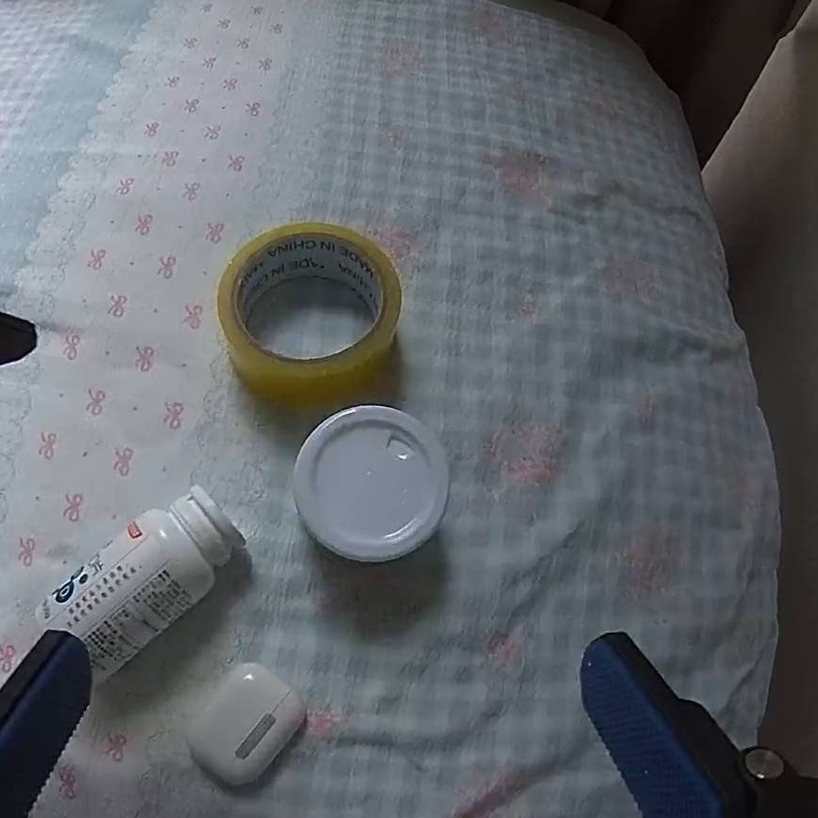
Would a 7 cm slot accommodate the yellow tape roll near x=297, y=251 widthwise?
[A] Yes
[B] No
B
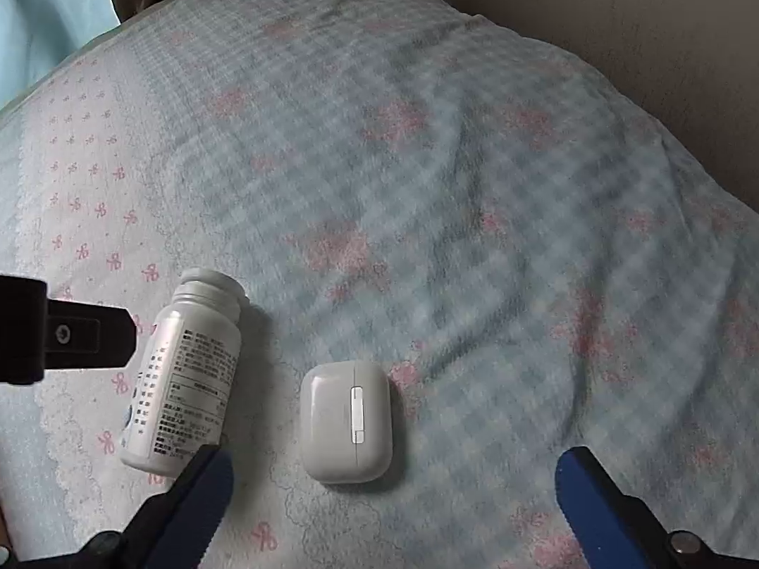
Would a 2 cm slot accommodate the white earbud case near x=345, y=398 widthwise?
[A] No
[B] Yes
A
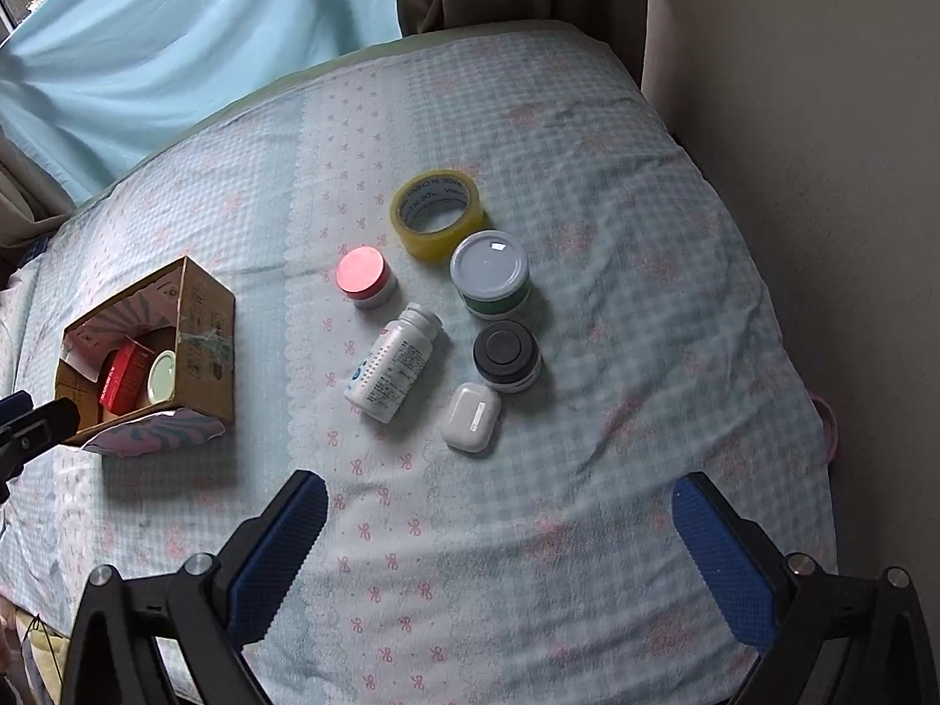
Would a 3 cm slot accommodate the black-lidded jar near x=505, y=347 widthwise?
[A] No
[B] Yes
A
